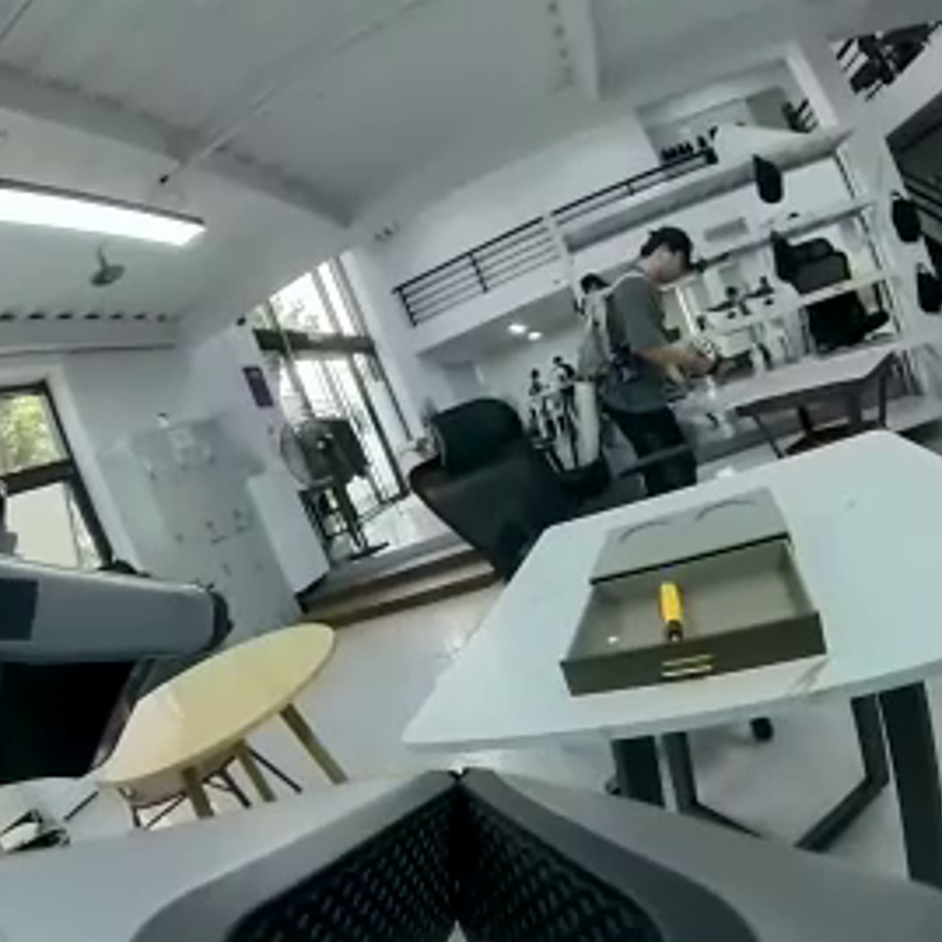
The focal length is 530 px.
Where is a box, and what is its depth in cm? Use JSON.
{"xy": [726, 558], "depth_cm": 56.3}
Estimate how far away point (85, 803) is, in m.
2.231
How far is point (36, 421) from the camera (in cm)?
313.8
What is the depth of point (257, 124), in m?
2.265
